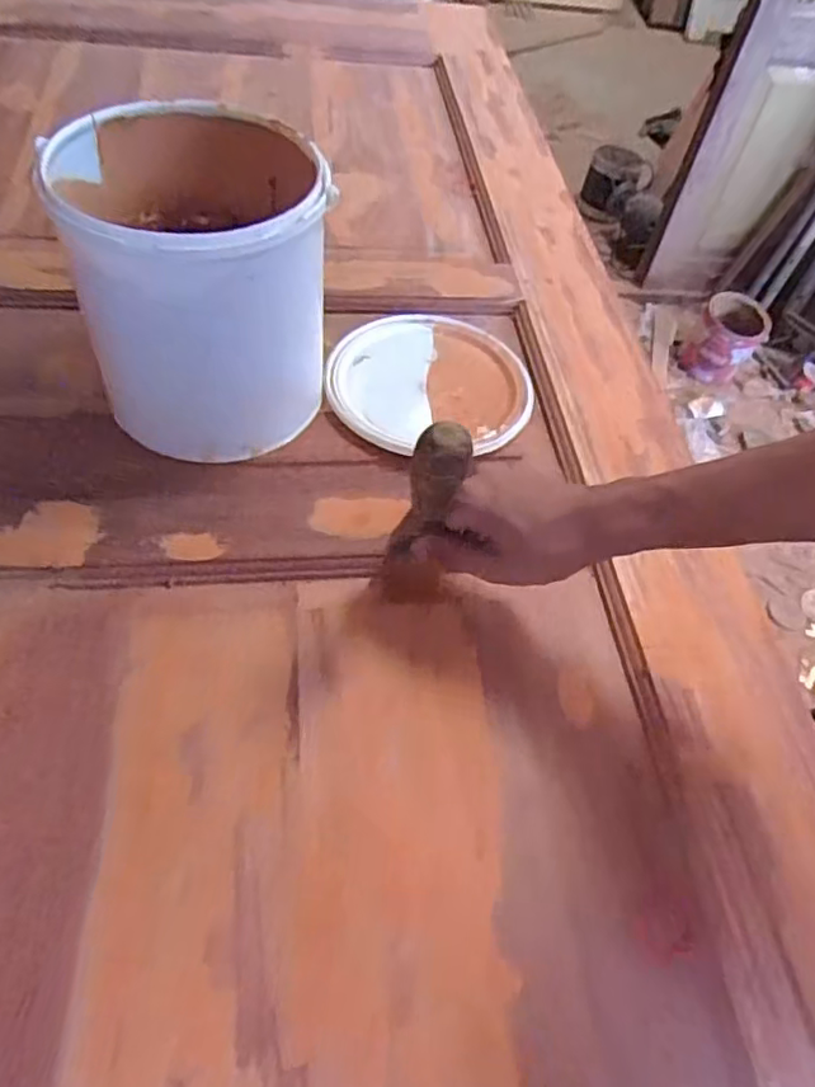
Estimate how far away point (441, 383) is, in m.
0.63
